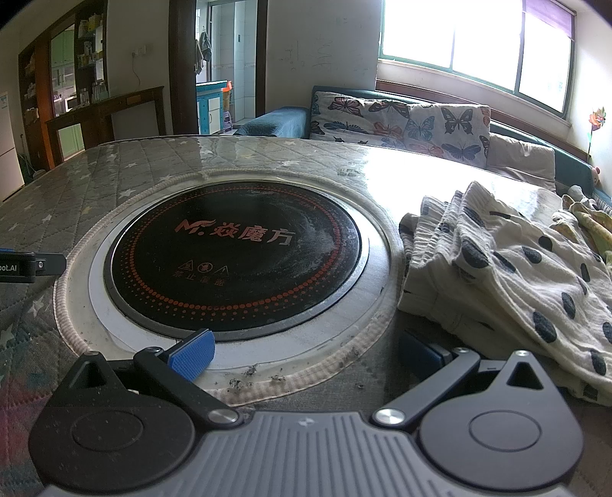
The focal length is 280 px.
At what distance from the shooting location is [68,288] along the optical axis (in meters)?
0.172

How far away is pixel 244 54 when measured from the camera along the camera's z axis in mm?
3164

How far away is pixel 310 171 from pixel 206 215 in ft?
0.533

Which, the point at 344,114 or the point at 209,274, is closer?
the point at 209,274

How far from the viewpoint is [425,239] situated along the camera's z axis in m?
0.168

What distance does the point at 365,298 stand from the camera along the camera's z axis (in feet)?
0.617

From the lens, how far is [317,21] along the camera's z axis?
1349mm

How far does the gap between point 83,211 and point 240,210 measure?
209 millimetres

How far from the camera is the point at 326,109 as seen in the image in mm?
1500

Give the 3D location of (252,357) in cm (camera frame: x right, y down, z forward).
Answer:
(-3.0, 5.0, 14.8)

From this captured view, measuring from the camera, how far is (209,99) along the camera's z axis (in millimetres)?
2605

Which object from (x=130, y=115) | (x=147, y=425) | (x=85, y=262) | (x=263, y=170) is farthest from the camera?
(x=130, y=115)

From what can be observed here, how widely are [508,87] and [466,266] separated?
2880 millimetres

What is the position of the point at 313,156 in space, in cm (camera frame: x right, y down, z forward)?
(1.0, -17.0, 42.1)

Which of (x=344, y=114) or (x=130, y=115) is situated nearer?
(x=344, y=114)

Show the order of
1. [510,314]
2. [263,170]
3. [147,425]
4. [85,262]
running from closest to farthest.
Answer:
[147,425] < [510,314] < [85,262] < [263,170]

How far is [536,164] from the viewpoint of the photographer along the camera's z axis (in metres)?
1.293

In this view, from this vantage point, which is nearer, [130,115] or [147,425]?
[147,425]

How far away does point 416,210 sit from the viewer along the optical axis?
293 millimetres

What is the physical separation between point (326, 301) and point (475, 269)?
96 mm

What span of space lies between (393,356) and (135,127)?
8.607 feet

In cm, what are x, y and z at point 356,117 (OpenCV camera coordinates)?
(28.6, -86.1, 147.5)

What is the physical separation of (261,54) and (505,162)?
176.0 centimetres
